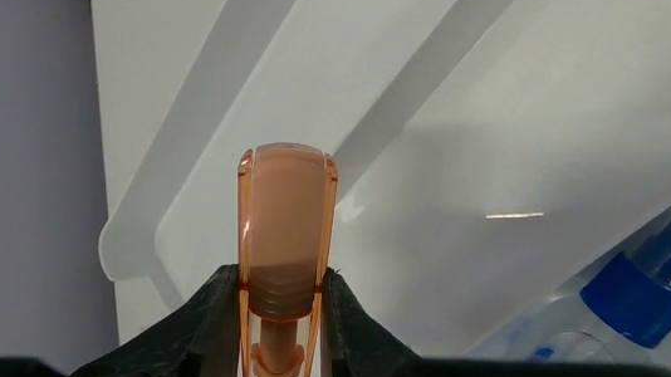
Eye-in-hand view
The distance between the lens and the orange pen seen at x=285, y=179 is 128 millimeters.
I need to move sideways to line up with the blue cap seen at x=641, y=294, and the move is 96 millimeters right.
Lining my fingers up with the orange pen takes a sideways move of 2 millimeters right.
